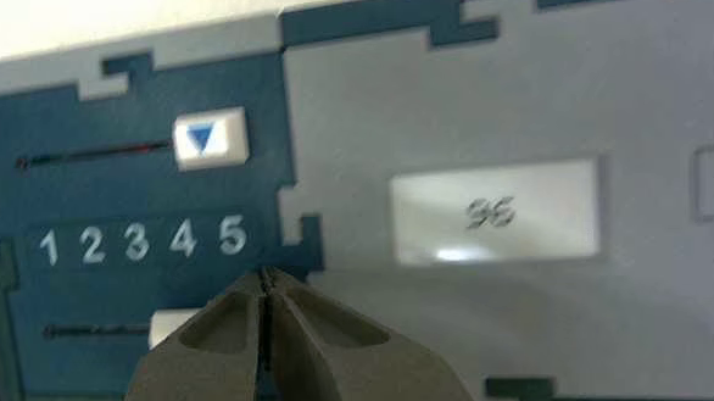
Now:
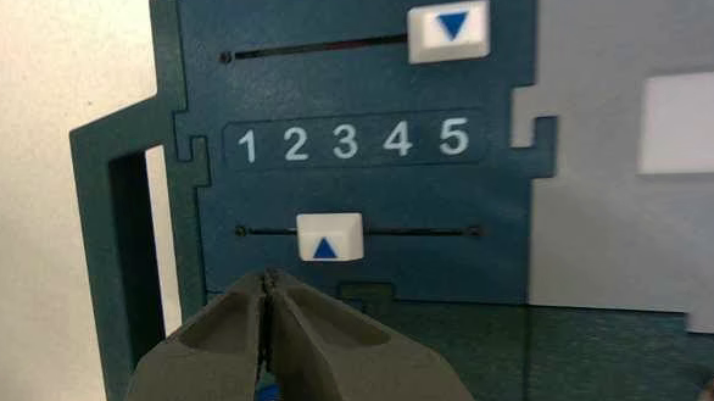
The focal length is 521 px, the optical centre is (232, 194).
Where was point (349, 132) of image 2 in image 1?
[138, 233]
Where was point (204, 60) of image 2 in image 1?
[3, 165]
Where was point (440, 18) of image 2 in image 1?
[191, 131]
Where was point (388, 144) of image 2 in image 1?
[174, 244]
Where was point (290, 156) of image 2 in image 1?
[88, 258]
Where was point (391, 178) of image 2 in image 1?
[182, 277]
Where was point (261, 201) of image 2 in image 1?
[66, 302]
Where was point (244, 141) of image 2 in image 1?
[45, 244]
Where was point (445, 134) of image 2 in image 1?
[223, 235]
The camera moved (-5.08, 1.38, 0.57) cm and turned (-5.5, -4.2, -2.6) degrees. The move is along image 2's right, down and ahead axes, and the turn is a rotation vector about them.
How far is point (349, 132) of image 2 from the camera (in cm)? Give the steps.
Same point in image 1: (138, 233)
Lens distortion: small
Corrected for the turn = (138, 233) rotated by (5.5, 4.2, 2.6) degrees = (177, 179)
Shift in x = 177 - 349 = -172 px
Pixels from centre = 177 - 232 = -55 px
Depth = (focal length × move right - pixels from centre × move ahead) / shift = (521 × (-5.08) - (-55) × 0.57) / (-172) = (-2646.68 - (-31.35)) / (-172) = -2615.33 / (-172) = 15.2 cm
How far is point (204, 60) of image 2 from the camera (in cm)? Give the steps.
Same point in image 1: (3, 165)
Lens distortion: small
Corrected for the turn = (3, 165) rotated by (5.5, 4.2, 2.6) degrees = (48, 107)
Shift in x = 48 - 204 = -156 px
Pixels from centre = 48 - 232 = -184 px
Depth = (focal length × move right - pixels from centre × move ahead) / shift = (521 × (-5.08) - (-184) × 0.57) / (-156) = (-2646.68 - (-104.88)) / (-156) = -2541.8 / (-156) = 16.3 cm
